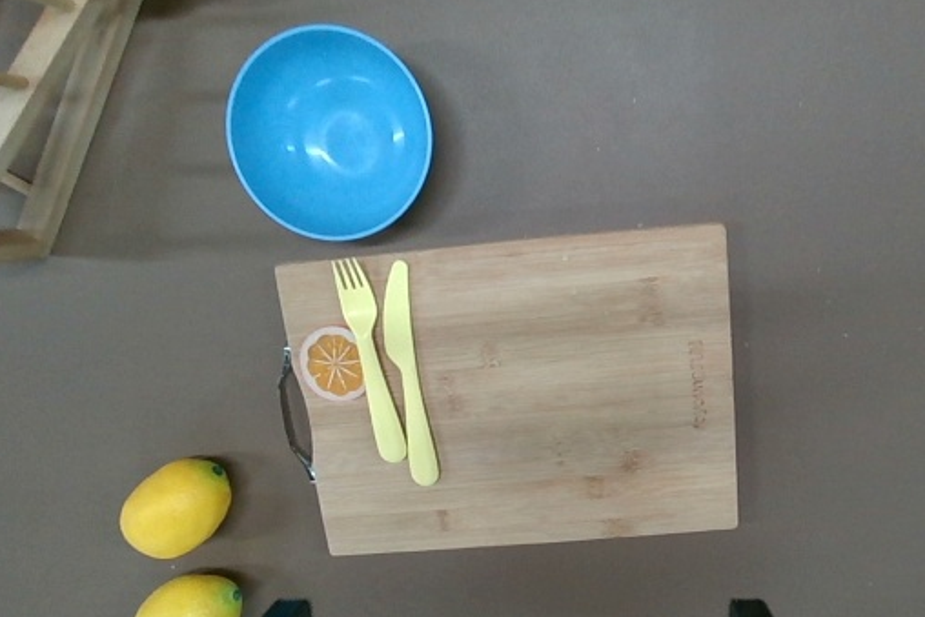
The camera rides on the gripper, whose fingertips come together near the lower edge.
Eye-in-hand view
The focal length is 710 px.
gripper axis vs the cutting board @ x=574, y=354: inside 10 millimeters?
Answer: no
How much lateral travel brings the tool tip in line with the orange @ x=332, y=368, in millimetres?
Answer: 167 millimeters to the left
How far apart sideways are the gripper tips and the yellow plastic fork @ x=361, y=312, and in what direction, in millimetres?
Answer: 141 millimeters to the left
My fingers vs the yellow knife @ x=397, y=304: how far apart, left to right, in millimetres?
Answer: 114 millimeters to the left
What's the distance from my viewpoint to the yellow plastic fork @ x=361, y=312, in millimetres?
Answer: about 517 millimeters
quick one: wrist camera frame, up or down for the fingers to point at the yellow knife @ x=397, y=304
Answer: up
How far does the hand need to go straight ahead to be even with the cutting board @ x=574, y=354, in millimetres?
Answer: about 363 millimeters
